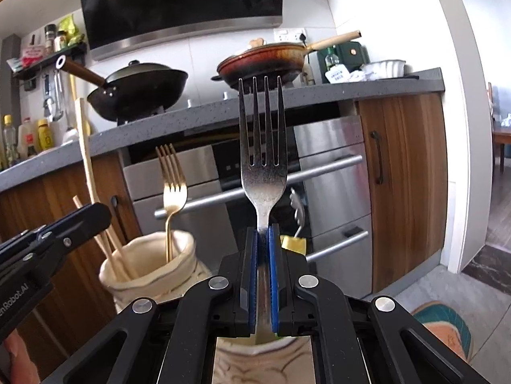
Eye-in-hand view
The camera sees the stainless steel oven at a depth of 60.0 centimeters.
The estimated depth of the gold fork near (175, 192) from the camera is 20.6 centimeters.
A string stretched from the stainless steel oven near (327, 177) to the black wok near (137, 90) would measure 57.6 centimeters.
